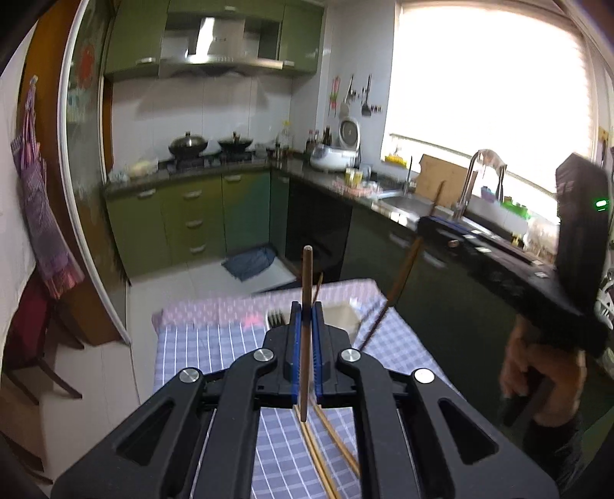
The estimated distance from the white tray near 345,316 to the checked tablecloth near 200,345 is 32 cm.
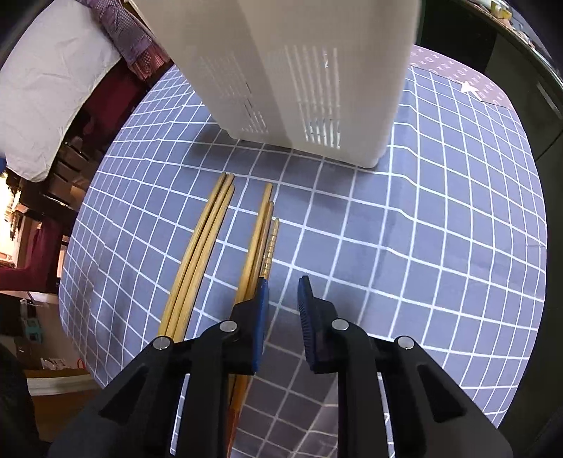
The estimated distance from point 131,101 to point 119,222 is 130 cm.
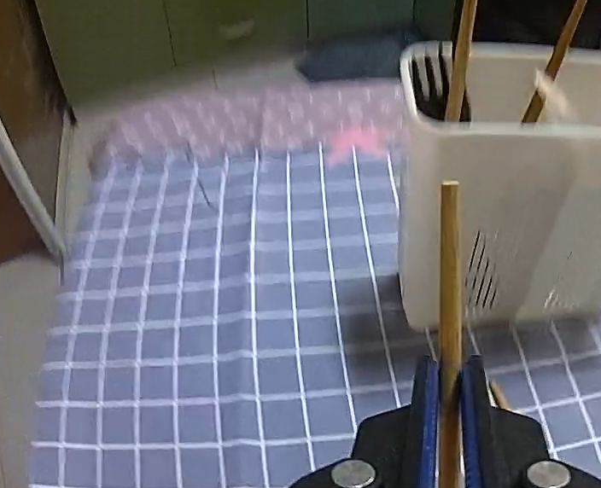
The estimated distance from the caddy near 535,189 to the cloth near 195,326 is 22 cm.
